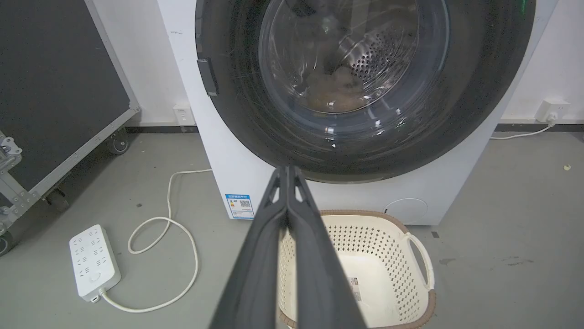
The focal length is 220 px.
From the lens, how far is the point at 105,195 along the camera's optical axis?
85.5 cm

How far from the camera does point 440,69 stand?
360 mm

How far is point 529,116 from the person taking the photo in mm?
950

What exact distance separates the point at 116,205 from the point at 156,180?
6.27 inches

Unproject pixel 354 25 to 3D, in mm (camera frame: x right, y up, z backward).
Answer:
(107, 228, -372)

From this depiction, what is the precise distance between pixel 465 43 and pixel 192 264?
76.1 cm

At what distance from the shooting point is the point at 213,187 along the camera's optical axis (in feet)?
2.753

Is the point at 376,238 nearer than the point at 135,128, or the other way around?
the point at 376,238

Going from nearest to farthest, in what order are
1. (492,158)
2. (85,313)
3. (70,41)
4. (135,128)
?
(85,313) < (70,41) < (492,158) < (135,128)

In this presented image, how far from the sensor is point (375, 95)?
44.4 centimetres

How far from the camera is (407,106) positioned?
1.363 ft

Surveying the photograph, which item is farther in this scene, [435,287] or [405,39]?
[435,287]

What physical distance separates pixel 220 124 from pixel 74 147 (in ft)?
2.355

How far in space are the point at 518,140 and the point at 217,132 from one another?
1.259m

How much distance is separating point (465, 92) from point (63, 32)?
1.189 metres

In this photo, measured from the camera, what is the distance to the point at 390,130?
1.390 ft

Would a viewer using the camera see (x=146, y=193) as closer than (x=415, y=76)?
No

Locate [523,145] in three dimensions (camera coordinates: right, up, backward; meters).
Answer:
(1.002, 0.059, -0.912)

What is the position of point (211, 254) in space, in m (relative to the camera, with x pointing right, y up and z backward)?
(-0.224, -0.270, -0.626)

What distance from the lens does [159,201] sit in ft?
2.634

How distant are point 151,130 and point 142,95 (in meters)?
0.201

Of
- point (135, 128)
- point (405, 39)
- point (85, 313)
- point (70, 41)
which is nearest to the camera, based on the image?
point (405, 39)

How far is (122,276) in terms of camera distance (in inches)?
23.38
